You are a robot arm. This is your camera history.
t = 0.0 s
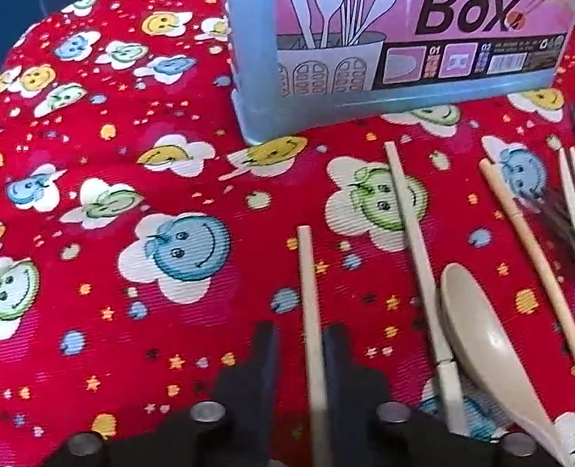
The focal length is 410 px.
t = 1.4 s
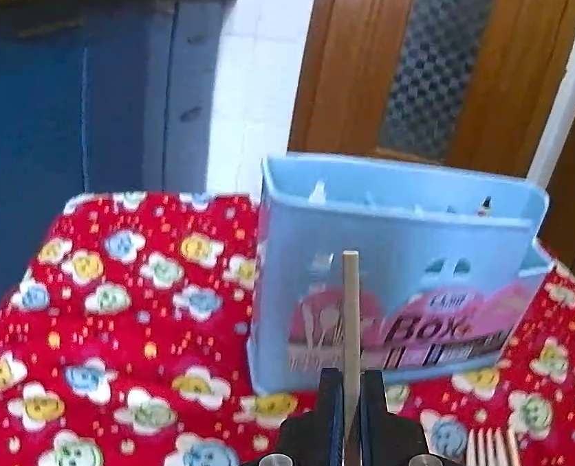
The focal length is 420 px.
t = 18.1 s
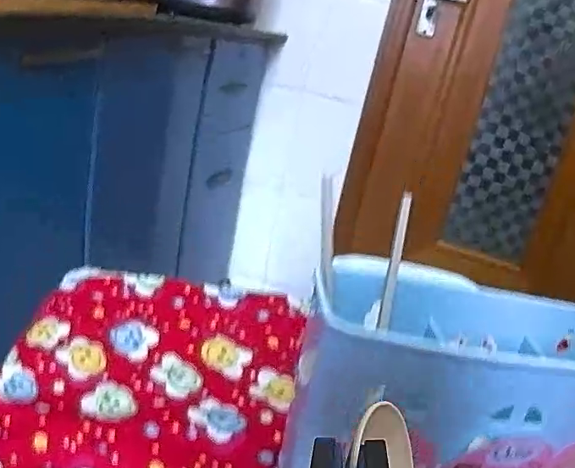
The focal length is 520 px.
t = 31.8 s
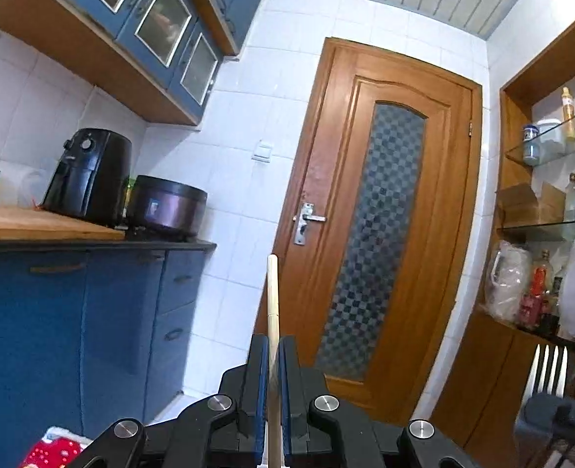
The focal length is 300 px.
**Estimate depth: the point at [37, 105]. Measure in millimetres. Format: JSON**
{"result_mm": 692}

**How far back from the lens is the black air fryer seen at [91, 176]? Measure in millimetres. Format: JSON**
{"result_mm": 721}

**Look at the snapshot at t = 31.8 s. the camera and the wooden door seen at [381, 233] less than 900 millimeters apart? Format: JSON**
{"result": false}

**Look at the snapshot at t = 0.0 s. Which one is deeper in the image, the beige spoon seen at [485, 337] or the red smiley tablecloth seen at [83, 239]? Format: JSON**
{"result": "red smiley tablecloth"}

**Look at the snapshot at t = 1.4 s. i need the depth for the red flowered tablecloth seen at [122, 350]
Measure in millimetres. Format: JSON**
{"result_mm": 277}

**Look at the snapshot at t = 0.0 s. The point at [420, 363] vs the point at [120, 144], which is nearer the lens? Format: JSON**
{"result": "point at [420, 363]"}

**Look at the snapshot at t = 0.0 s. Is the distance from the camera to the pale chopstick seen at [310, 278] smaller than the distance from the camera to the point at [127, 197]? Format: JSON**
{"result": true}

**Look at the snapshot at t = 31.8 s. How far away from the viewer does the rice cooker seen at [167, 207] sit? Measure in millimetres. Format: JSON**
{"result_mm": 1054}

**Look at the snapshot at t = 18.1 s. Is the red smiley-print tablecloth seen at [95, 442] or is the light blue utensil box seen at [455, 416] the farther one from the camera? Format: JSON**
{"result": "red smiley-print tablecloth"}

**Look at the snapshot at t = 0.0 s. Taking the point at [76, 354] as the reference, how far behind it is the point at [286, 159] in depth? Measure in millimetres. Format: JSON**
{"result_mm": 39}

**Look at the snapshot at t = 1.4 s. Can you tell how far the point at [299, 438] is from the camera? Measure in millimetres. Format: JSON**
{"result_mm": 83}

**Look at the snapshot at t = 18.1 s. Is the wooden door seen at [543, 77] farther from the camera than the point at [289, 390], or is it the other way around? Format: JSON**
{"result": "wooden door seen at [543, 77]"}

